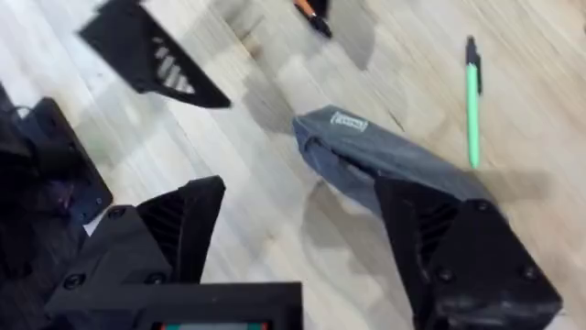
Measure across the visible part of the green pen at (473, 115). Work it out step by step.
Real size ~ 14.4 cm
Edge pixels: (473, 37), (473, 168)
Size in pixels = 168 - 37 = 131 px
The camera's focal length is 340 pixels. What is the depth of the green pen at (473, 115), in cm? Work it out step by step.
Distance = focal length * real size / size in pixels = 340 * 14.4 / 131 = 37.4 cm
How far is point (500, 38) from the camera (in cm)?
36.4
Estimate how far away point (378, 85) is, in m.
0.397
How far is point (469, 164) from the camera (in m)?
0.370
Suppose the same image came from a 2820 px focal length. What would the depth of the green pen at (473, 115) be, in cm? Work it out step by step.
Distance = focal length * real size / size in pixels = 2820 * 14.4 / 131 = 310.0 cm
